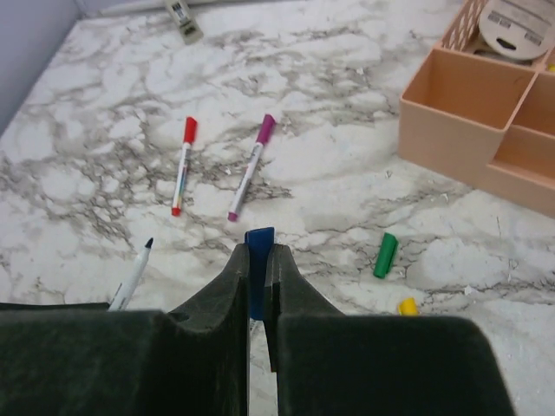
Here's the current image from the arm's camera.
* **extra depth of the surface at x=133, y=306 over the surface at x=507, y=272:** 87 millimetres
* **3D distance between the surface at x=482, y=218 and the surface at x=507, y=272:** 51 millimetres
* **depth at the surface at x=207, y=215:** 394 millimetres
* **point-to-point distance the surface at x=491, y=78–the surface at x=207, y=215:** 306 millimetres
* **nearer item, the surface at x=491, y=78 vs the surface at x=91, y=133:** the surface at x=491, y=78
